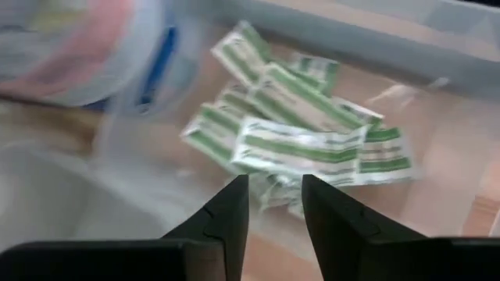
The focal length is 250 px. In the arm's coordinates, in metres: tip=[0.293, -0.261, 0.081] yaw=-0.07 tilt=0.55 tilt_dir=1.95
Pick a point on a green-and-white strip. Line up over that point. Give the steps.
Green-and-white strip: pixel (295, 154)
Where the gripper would land: (292, 180)
Gap right in the image ~ 0.002 m
Gap up in the image ~ 0.016 m
Image right, in the arm's axes = (cos(yaw), sin(yaw)) = (cos(-0.07), sin(-0.07)) = (0.998, -0.070)
Image up, in the arm's axes = (-sin(yaw), cos(yaw)) = (0.070, 0.998)
Move = gap right * image right + gap up * image up = 0.002 * (0.998, -0.070) + 0.016 * (0.070, 0.998) = (0.003, 0.016) m
New position = tip + move = (0.293, -0.261) + (0.003, 0.016) = (0.296, -0.245) m
Distance to move = sqrt(0.003**2 + 0.016**2) = 0.016 m
Lined up to begin with (within 0.02 m)? 0.016 < 0.02, so yes
